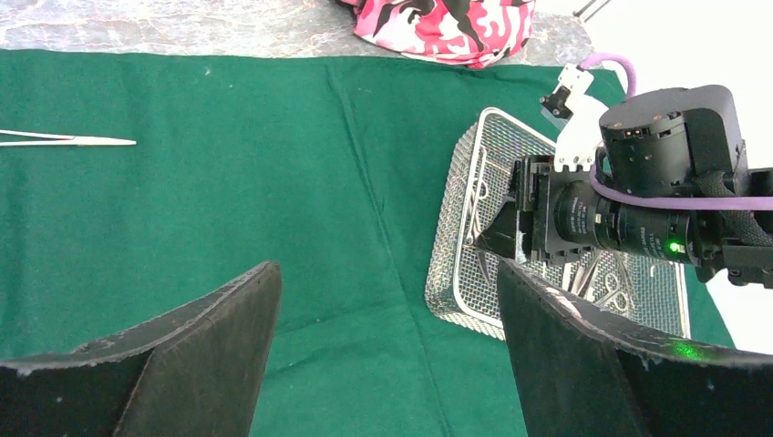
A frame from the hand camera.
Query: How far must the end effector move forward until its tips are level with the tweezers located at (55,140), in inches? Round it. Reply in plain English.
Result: The tweezers located at (55,140): 7 inches.
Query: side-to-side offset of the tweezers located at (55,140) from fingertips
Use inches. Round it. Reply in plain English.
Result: Roughly 11 inches left.
